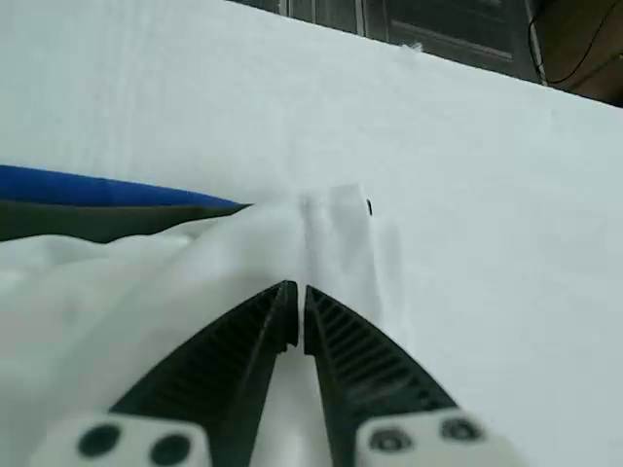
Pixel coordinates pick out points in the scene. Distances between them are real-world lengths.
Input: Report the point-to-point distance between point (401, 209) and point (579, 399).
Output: 14.5 cm
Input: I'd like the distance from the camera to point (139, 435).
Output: 7.2 cm
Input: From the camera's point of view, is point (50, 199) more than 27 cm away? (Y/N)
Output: N
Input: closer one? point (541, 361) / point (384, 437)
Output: Point (384, 437)
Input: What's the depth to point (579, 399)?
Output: 24.5 cm
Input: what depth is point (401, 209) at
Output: 24.4 cm
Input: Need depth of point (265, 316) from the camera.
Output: 11.8 cm
